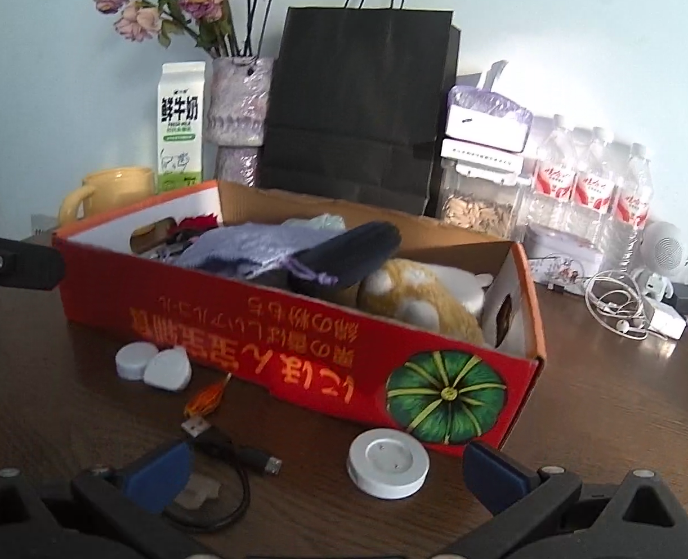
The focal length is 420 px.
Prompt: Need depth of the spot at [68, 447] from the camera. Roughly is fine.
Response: About 7 inches.

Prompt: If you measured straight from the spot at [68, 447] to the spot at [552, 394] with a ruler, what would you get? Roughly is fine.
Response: About 13 inches.

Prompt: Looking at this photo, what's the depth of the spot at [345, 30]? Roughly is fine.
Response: About 21 inches.

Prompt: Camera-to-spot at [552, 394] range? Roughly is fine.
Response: About 11 inches.

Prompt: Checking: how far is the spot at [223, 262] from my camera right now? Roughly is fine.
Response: About 9 inches.

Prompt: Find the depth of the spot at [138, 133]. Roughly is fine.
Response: About 33 inches.

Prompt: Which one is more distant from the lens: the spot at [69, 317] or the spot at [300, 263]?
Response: The spot at [69, 317].

